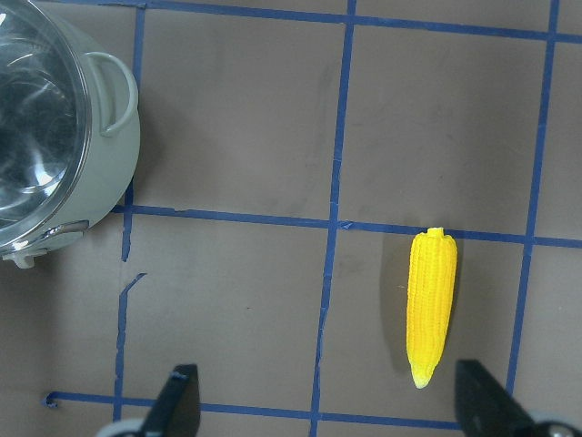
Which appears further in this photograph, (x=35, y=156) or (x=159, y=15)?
(x=159, y=15)

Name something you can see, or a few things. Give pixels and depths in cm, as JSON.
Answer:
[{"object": "pot", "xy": [99, 156], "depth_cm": 37.2}, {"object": "corn", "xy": [431, 306], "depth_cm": 46.1}]

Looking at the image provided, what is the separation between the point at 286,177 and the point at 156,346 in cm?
25.6

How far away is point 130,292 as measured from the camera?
50.5cm

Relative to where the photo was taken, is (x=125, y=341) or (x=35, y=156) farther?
(x=125, y=341)

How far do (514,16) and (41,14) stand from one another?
0.485 m

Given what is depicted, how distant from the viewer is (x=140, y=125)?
491 mm

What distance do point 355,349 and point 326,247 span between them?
12.9cm

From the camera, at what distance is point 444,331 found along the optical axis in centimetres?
47.2

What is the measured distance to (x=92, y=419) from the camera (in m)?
0.516

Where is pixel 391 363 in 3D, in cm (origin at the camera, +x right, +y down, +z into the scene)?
(12.0, 17.4, 51.0)

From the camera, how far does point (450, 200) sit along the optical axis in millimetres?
497

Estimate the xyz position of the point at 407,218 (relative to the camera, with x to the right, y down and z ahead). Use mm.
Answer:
(136, -2, 498)

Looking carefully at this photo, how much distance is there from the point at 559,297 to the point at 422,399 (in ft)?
0.673

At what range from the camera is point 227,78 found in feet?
1.597

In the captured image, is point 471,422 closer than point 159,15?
Yes

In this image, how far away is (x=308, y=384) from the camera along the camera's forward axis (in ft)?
1.681

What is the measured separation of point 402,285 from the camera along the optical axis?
504mm
